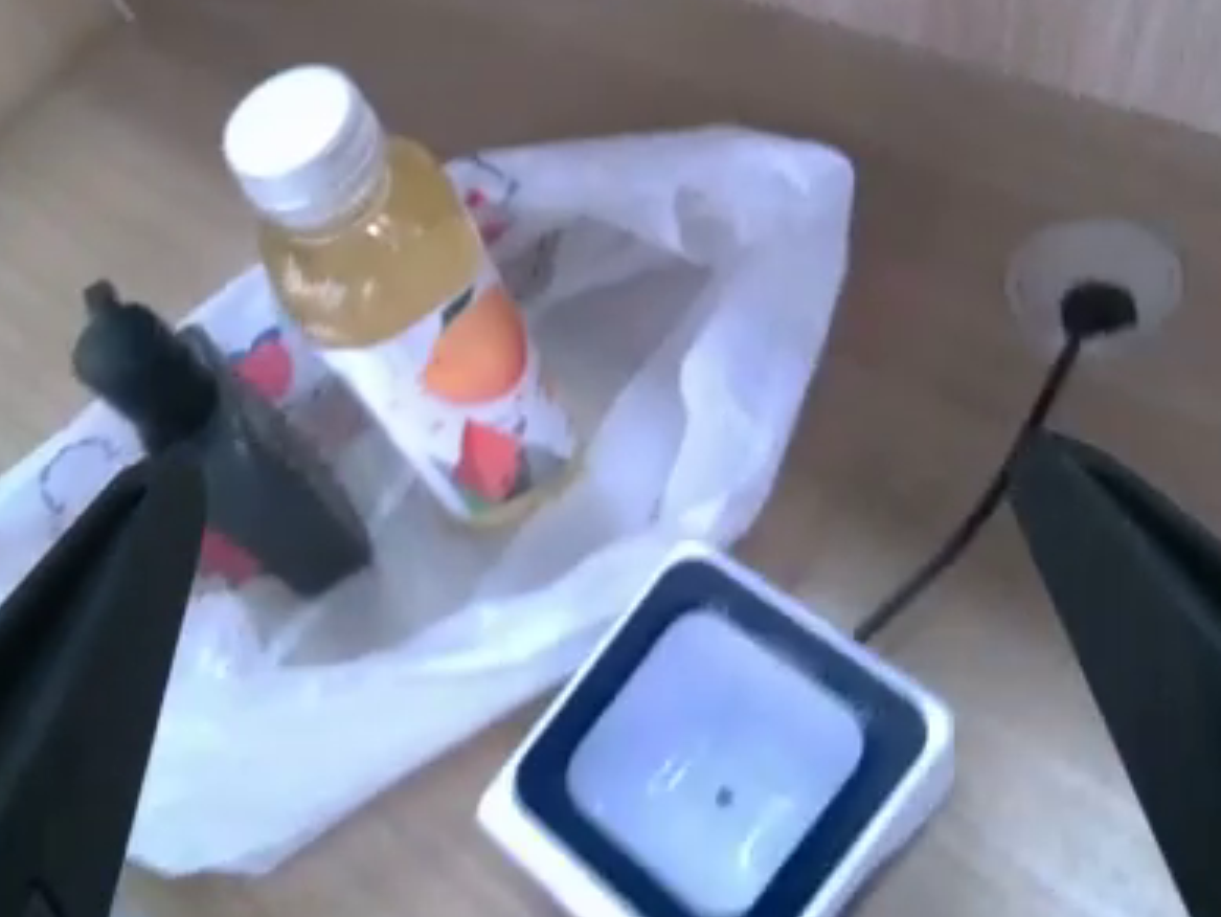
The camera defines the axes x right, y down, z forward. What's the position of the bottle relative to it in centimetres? (-3.9, -6.8, 28.4)
